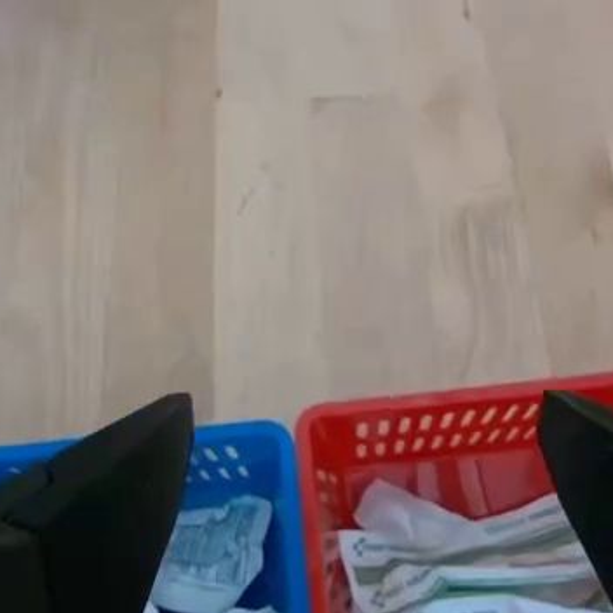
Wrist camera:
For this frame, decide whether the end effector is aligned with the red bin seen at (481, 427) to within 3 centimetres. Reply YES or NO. NO
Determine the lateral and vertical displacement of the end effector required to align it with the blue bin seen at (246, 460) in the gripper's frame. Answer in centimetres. Left 3.2 centimetres, down 5.7 centimetres
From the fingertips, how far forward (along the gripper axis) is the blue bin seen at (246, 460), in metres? 0.067 metres
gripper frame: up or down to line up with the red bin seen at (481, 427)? Down
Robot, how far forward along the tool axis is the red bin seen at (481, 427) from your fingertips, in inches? 2.9 inches
